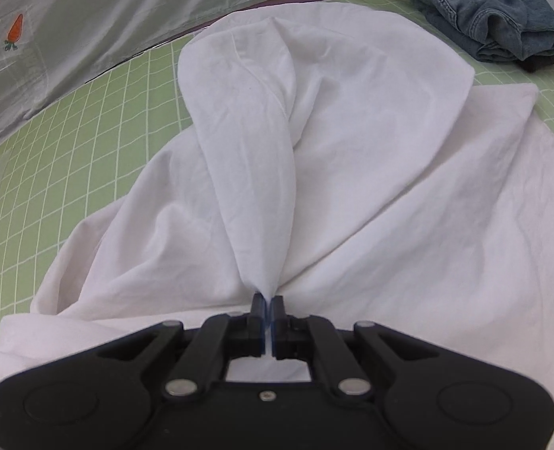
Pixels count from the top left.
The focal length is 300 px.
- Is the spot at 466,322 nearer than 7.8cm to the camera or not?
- no
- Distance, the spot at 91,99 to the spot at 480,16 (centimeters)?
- 54.8cm
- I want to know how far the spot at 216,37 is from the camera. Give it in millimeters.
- 226mm
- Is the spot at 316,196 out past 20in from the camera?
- no
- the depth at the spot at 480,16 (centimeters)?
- 22.3cm
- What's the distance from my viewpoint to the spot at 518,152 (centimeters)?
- 19.3cm
